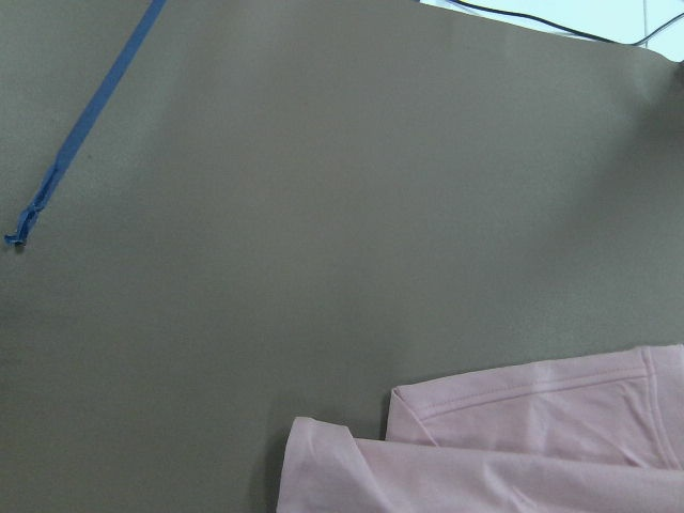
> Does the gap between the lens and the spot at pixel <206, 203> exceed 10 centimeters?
yes
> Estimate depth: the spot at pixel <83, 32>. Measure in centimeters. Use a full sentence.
Seen from the camera, the spot at pixel <83, 32> lies at a depth of 32.5 centimeters.
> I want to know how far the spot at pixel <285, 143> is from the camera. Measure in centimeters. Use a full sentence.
Looking through the camera, the spot at pixel <285, 143> is about 29.9 centimeters away.
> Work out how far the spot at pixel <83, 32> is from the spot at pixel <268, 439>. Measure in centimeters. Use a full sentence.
The distance of the spot at pixel <83, 32> from the spot at pixel <268, 439> is about 28.5 centimeters.
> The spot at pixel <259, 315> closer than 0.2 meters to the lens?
no
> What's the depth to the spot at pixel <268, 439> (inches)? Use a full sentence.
In this image, the depth of the spot at pixel <268, 439> is roughly 9.0 inches.
